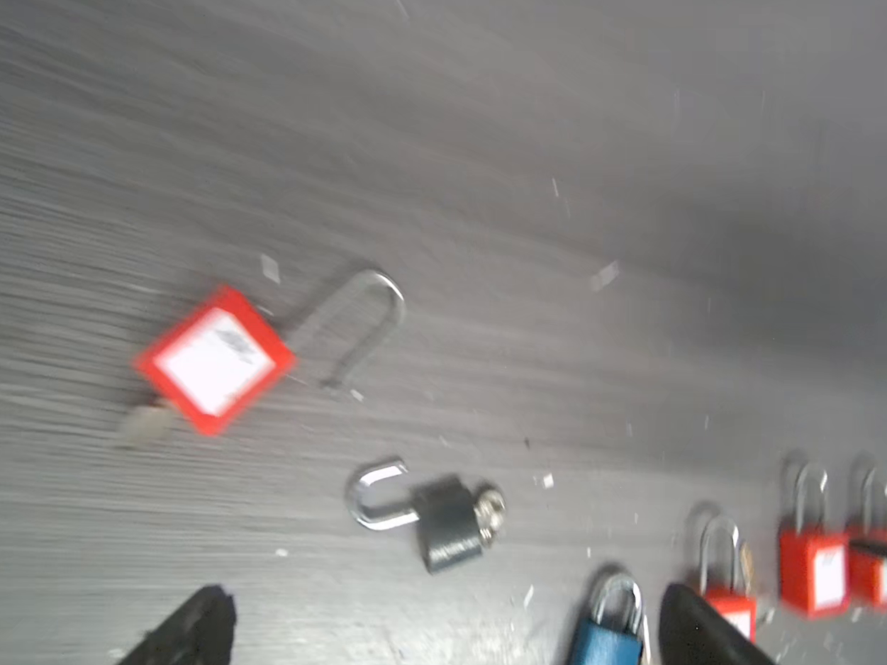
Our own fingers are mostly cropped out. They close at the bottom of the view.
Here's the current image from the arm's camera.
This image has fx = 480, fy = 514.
Okay so which is closer to the fingers, the black padlock at (456, 515) or the red padlock at (811, 547)?
That would be the black padlock.
Quick one: gripper-relative move to the blue padlock at (607, 651), all three components?
Travel 9.2 cm right, 16.4 cm down and 9.6 cm forward.
Where does the white label at (215, 361) sit laterally compared with the fingertips?
8.8 cm left, more or less.
Moving forward 5 cm along where it's aimed, does the hand stay short of the white label at (215, 361)? Return a boolean.
True
